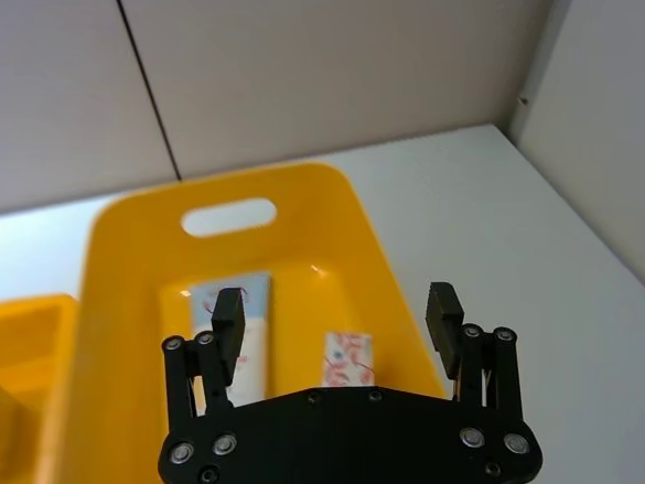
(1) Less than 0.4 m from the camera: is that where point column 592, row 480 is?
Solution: yes
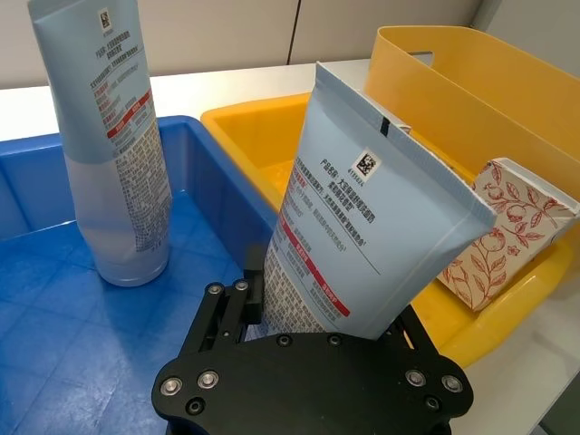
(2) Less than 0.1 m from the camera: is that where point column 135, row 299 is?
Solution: no
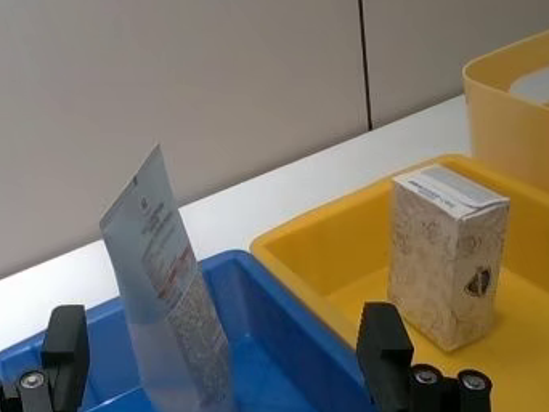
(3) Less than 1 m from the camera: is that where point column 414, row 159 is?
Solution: yes
